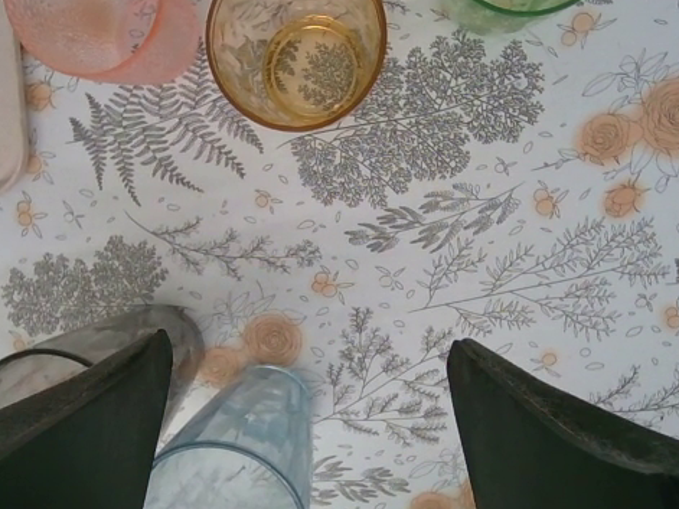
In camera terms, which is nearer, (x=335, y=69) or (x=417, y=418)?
(x=335, y=69)

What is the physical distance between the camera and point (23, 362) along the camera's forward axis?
240 mm

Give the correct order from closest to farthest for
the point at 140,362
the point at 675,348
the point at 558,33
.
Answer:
the point at 140,362 < the point at 558,33 < the point at 675,348

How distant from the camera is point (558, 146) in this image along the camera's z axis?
34.8cm

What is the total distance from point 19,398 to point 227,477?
3.91 inches

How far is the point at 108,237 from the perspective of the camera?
0.371m

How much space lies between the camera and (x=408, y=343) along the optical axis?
0.370 meters

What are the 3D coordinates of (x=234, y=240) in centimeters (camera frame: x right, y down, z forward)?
(-6.9, -0.9, 36.7)

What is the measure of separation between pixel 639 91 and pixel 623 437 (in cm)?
31.6

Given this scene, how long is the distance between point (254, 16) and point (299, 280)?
0.159 metres

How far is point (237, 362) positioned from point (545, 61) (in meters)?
0.269

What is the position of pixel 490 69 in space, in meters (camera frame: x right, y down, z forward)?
(0.090, -0.109, 0.344)

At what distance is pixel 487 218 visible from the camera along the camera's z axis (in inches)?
14.04

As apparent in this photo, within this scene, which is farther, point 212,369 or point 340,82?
point 212,369

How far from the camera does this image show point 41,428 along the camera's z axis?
0.081m

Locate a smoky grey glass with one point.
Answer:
(68, 353)

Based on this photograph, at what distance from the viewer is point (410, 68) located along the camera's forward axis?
0.347 meters

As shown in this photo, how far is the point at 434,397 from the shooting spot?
37.5 cm
